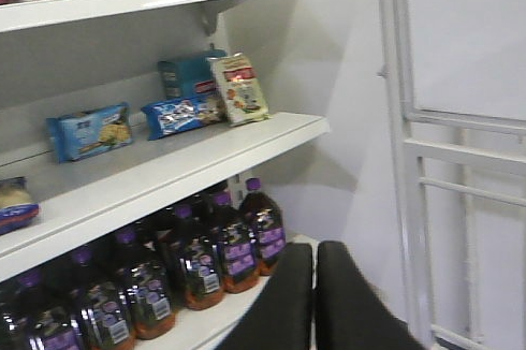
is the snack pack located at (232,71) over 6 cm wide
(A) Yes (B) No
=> A
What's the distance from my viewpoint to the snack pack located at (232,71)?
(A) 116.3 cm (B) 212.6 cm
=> A
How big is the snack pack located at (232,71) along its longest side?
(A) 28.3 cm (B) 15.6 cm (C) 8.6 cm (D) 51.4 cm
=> B
